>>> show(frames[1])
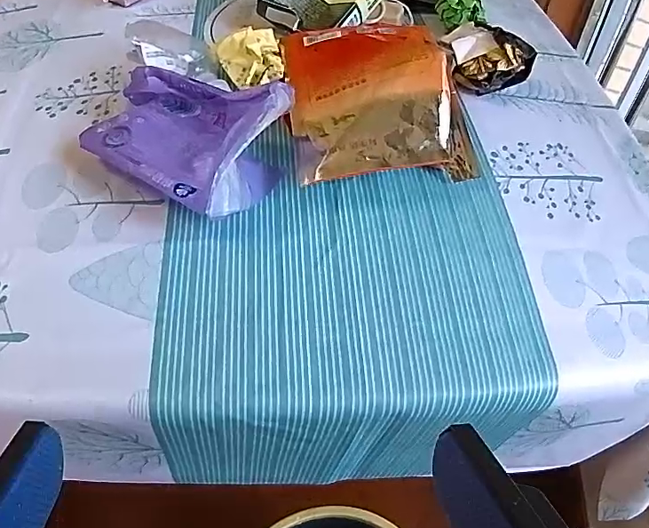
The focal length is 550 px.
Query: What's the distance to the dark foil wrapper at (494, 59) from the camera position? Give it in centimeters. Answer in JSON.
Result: {"result_cm": 42.0}
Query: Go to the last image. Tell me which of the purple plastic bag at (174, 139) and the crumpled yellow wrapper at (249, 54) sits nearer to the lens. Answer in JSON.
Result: {"result": "purple plastic bag"}
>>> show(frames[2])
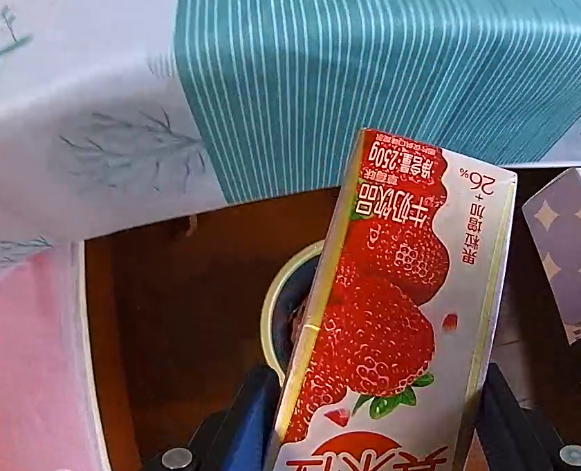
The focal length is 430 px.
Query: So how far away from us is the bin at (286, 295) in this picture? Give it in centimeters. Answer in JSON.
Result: {"result_cm": 55.7}
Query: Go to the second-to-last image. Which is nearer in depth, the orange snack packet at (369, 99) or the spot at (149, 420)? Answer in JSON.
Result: {"result": "spot at (149, 420)"}
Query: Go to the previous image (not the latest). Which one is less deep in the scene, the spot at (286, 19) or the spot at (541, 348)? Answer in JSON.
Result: {"result": "spot at (541, 348)"}
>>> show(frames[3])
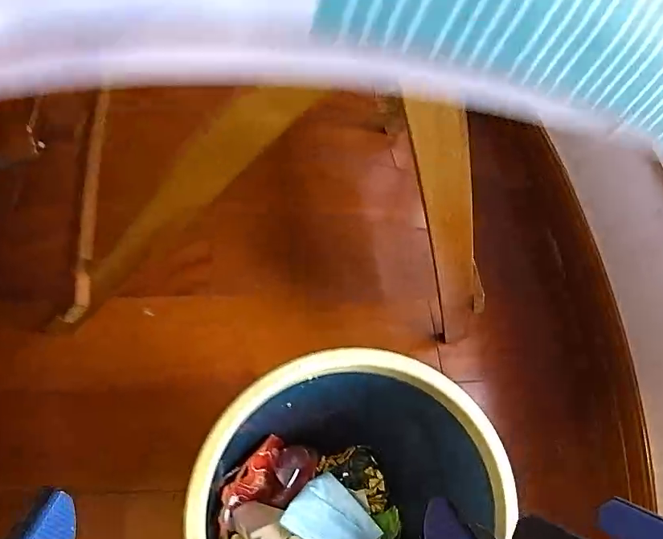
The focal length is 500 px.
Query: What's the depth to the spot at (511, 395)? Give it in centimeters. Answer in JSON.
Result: {"result_cm": 66.6}
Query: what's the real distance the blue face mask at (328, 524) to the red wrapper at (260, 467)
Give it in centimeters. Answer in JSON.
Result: {"result_cm": 8.4}
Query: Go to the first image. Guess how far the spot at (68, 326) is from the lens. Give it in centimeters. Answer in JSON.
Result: {"result_cm": 28.0}
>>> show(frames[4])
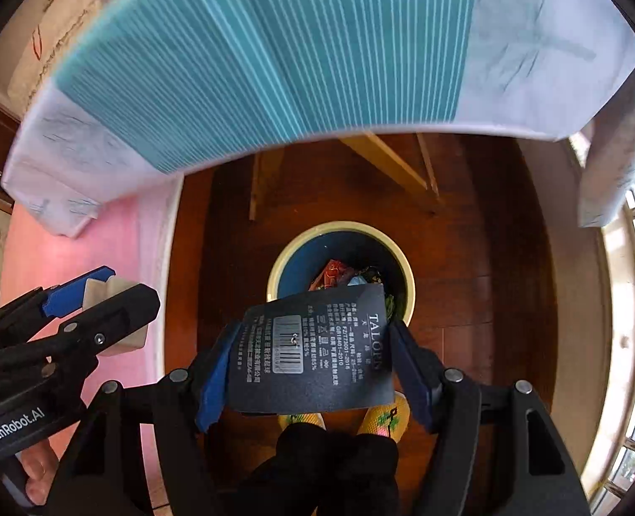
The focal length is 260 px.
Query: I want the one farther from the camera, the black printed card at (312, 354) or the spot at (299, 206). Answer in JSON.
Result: {"result": "spot at (299, 206)"}
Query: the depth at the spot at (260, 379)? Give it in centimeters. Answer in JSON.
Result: {"result_cm": 9.2}
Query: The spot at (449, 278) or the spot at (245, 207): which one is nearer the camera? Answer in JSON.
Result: {"result": "spot at (449, 278)"}
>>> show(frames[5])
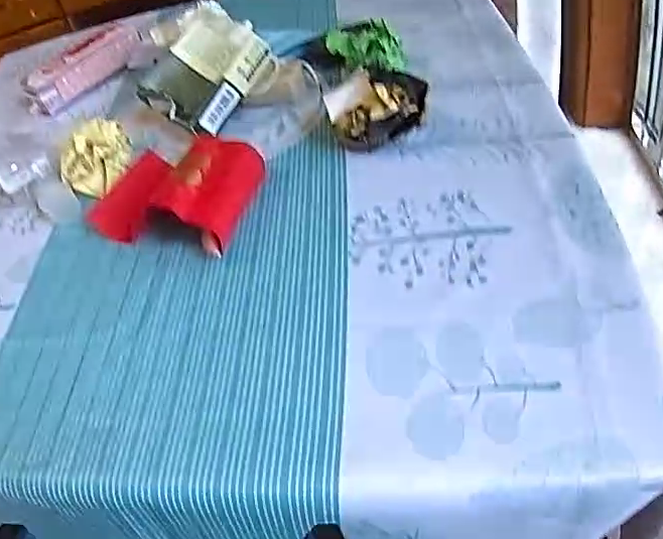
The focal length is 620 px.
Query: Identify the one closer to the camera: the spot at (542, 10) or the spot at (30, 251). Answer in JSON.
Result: {"result": "spot at (30, 251)"}
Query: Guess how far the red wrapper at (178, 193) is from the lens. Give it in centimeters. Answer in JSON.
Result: {"result_cm": 38.9}
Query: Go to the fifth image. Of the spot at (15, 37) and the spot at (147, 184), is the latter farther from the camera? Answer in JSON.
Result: {"result": false}
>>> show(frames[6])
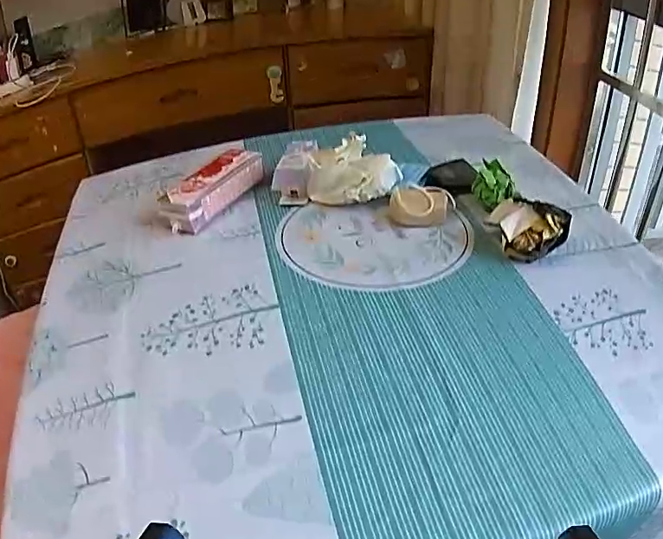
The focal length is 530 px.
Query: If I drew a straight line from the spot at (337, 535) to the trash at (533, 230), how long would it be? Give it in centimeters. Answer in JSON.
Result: {"result_cm": 35.7}
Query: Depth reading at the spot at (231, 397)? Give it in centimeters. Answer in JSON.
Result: {"result_cm": 41.8}
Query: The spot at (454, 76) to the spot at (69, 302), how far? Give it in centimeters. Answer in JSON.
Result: {"result_cm": 91.3}
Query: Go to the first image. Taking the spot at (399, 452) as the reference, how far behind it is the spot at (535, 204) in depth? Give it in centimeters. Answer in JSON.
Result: {"result_cm": 6.1}
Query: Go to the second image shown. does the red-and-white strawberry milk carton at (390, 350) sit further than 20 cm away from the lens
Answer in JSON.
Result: {"result": false}
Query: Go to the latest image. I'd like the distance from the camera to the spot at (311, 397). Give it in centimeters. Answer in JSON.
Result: {"result_cm": 41.3}
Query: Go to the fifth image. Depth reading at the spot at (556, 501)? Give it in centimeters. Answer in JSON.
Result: {"result_cm": 28.2}
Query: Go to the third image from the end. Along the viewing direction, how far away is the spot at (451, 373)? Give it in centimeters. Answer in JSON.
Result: {"result_cm": 7.3}
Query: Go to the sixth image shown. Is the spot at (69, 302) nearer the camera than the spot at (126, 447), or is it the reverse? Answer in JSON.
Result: {"result": "spot at (126, 447)"}
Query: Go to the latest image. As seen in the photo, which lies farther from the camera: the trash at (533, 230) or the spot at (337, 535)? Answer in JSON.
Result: {"result": "trash at (533, 230)"}
